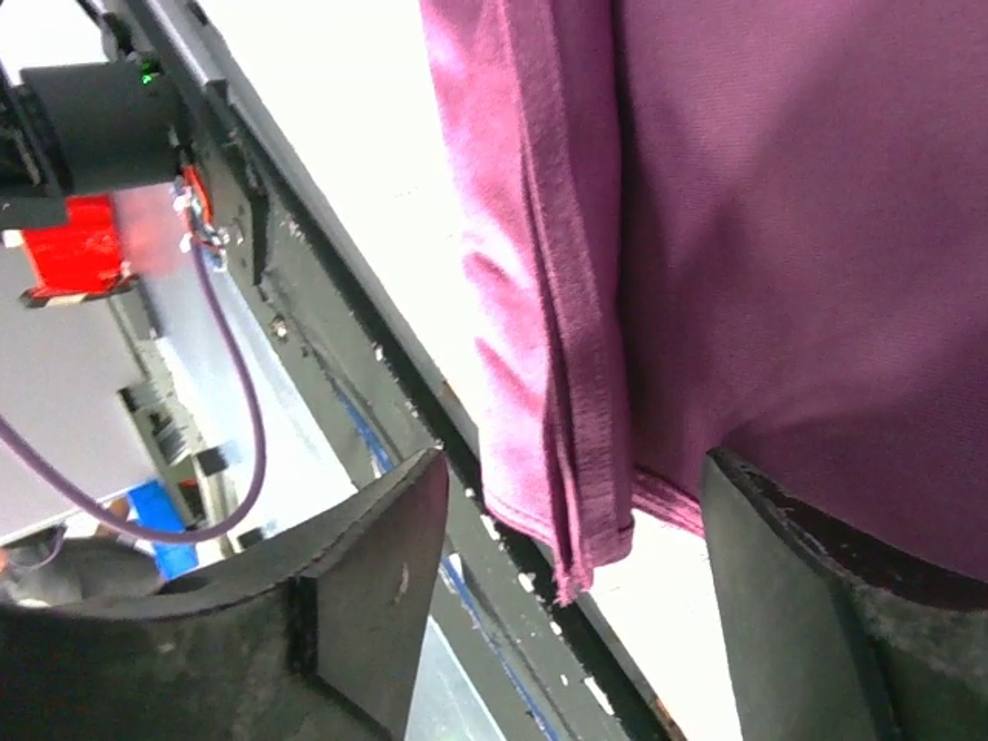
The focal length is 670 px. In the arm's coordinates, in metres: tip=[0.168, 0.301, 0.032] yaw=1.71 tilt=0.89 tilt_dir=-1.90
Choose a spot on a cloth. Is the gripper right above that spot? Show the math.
Cloth: pixel (845, 215)
Where the gripper would land: (590, 450)
Gap right in the image: about 0.038 m
Gap up in the image: about 0.058 m
Image right, in the arm's axes = (cos(yaw), sin(yaw)) = (cos(1.71), sin(1.71)) = (-0.139, 0.990)
Image up, in the arm's axes = (-sin(yaw), cos(yaw)) = (-0.990, -0.139)
Move = gap right * image right + gap up * image up = 0.038 * (-0.139, 0.990) + 0.058 * (-0.990, -0.139) = (-0.063, 0.030) m
Goal = tip + move = (0.168, 0.301) + (-0.063, 0.030) = (0.105, 0.331) m
Length of the move = sqrt((-0.063)^2 + 0.030^2) = 0.070 m
Lined up (within 0.02 m)? 0.070 >= 0.02, so no
